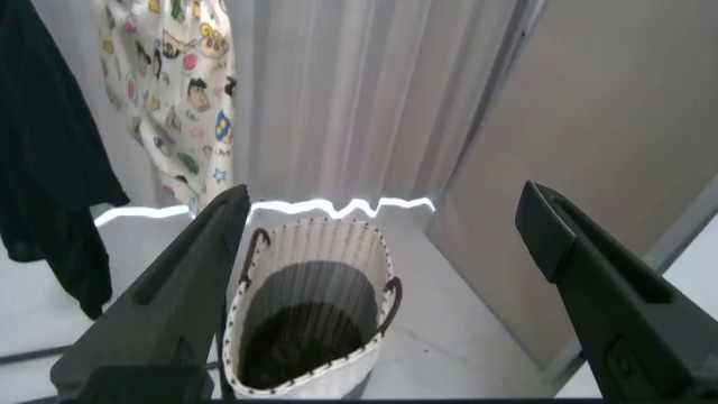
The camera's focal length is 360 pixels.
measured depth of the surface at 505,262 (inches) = 54.7
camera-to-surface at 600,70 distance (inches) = 42.5
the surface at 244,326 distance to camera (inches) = 30.9
